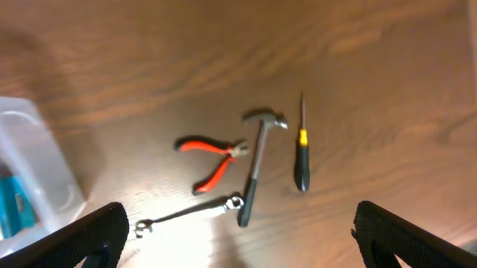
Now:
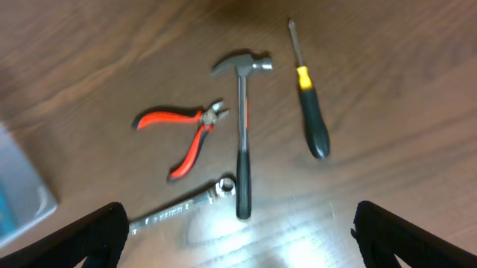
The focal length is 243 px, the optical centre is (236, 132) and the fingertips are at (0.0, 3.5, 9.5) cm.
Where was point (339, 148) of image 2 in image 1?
[312, 185]
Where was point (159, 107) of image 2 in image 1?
[199, 137]
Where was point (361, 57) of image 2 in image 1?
[337, 130]
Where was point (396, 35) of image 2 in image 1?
[358, 121]
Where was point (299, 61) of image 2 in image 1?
[303, 125]
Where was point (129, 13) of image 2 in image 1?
[189, 60]
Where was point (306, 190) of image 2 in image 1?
[286, 210]
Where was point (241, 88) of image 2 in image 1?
[263, 136]
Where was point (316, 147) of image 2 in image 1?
[302, 184]
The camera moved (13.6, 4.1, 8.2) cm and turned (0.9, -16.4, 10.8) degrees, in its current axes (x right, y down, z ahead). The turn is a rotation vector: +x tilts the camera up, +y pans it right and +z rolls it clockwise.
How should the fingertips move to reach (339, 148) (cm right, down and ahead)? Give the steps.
In image 1: (312, 185)
Lens distortion: small
Corrected for the turn = (312, 185) rotated by (-0.9, 16.4, -10.8) degrees = (410, 173)
Disparity in x = 410 - 339 = 71 px
Pixels from centre = 410 - 236 = 174 px
Depth = (focal length * move right - pixels from centre * move ahead) / disparity = (243 * 13.6 - 174 * 8.2) / 71 = (3304.8 - 1426.8) / 71 = 1878 / 71 = 26.5 cm
Right of the camera ≈ 11.4 cm
Down from the camera ≈ 1.7 cm
Offset = (right, down, depth) - fingertips = (11.4, 1.7, 26.5) - (0.0, 3.5, 9.5) = (11.4, -1.8, 17.0) cm
Is that point where the fingertips would close? no
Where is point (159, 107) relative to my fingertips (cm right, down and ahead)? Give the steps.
In image 1: (199, 137)
Lens distortion: small
Corrected for the turn = (199, 137) rotated by (-0.9, 16.4, -10.8) degrees = (271, 141)
Disparity in x = 271 - 159 = 112 px
Pixels from centre = 271 - 236 = 35 px
Depth = (focal length * move right - pixels from centre * move ahead) / disparity = (243 * 13.6 - 35 * 8.2) / 112 = (3304.8 - 287) / 112 = 3017.8 / 112 = 26.9 cm
Right of the camera = (x - centre x) * depth / focal length = (159 - 236) * 26.9 / 243 = -8.5 cm
Down from the camera = (y - centre y) * depth / focal length = (107 - 132) * 26.9 / 243 = -2.8 cm
Offset = (right, down, depth) - fingertips = (-8.5, -2.8, 26.9) - (0.0, 3.5, 9.5) = (-8.5, -6.3, 17.4) cm
Is that point where the fingertips would close? no
